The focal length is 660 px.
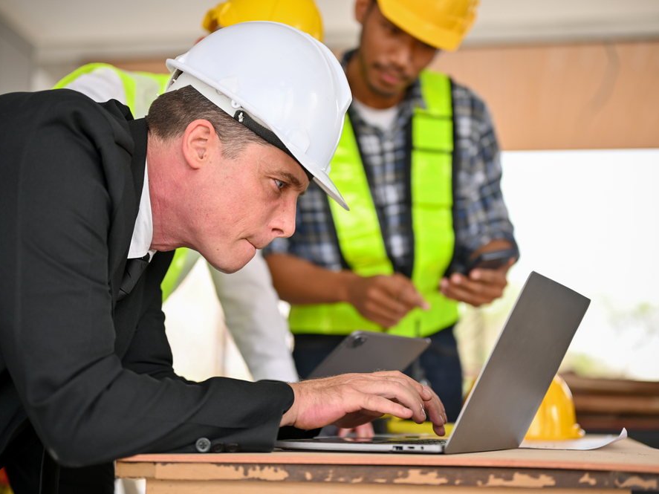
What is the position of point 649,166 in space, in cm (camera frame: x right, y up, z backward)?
(269, 67, -547)

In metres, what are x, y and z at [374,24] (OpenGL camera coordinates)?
(0.18, 0.90, -2.64)

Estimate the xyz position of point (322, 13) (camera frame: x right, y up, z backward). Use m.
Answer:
(-0.05, 1.60, -4.49)

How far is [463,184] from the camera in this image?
9.08 feet

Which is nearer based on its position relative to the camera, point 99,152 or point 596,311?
point 99,152

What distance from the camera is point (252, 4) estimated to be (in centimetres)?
223

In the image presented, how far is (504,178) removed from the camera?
5.84 metres

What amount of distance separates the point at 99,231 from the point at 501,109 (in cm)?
435

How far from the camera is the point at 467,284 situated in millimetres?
2367

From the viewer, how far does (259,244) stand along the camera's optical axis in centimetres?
133

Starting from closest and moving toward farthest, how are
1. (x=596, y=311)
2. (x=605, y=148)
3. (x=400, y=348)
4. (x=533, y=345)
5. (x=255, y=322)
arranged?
(x=533, y=345)
(x=400, y=348)
(x=255, y=322)
(x=605, y=148)
(x=596, y=311)

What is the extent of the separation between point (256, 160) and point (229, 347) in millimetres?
4291

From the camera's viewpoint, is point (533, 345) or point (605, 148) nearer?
point (533, 345)

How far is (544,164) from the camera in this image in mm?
5659

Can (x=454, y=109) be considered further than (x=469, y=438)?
Yes

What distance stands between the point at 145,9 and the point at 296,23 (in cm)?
257

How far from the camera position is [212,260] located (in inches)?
52.4

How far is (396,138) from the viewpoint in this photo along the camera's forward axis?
9.09 ft

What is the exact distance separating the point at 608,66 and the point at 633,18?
35 cm

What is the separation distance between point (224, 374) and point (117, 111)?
4200mm

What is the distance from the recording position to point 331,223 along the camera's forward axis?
261 centimetres

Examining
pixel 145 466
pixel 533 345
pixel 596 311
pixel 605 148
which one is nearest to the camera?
pixel 145 466

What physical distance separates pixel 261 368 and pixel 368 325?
2.00ft
